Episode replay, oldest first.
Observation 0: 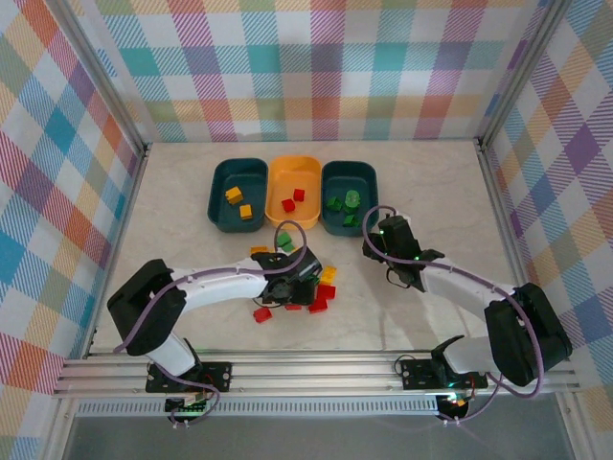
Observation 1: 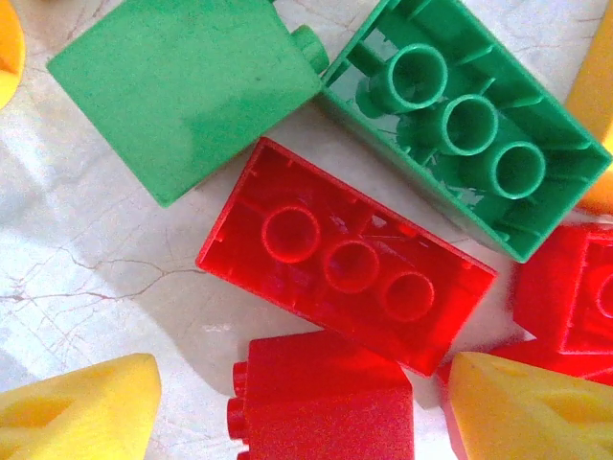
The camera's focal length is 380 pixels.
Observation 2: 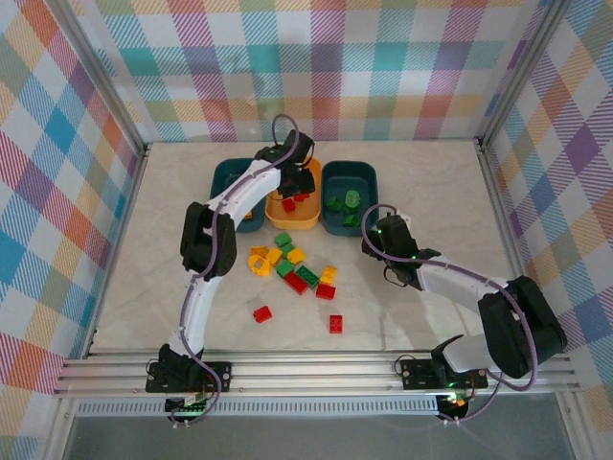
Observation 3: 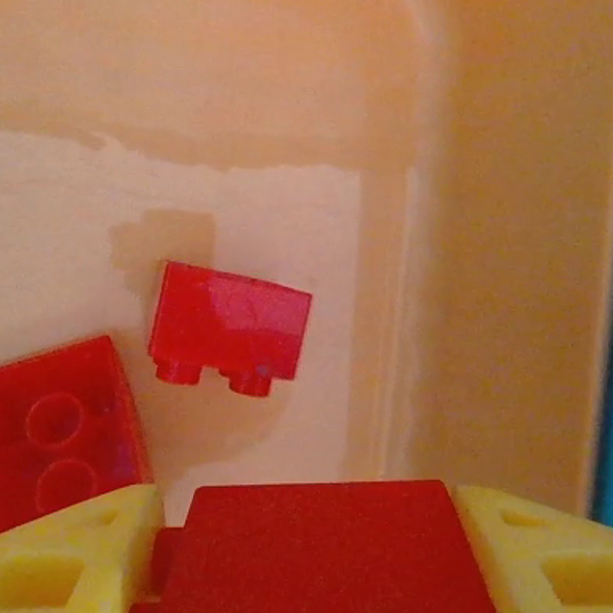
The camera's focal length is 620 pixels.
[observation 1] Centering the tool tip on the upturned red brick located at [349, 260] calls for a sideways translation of 11mm right.
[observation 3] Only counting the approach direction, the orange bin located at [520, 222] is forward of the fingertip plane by 62mm.
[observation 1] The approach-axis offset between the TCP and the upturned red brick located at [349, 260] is 11mm.
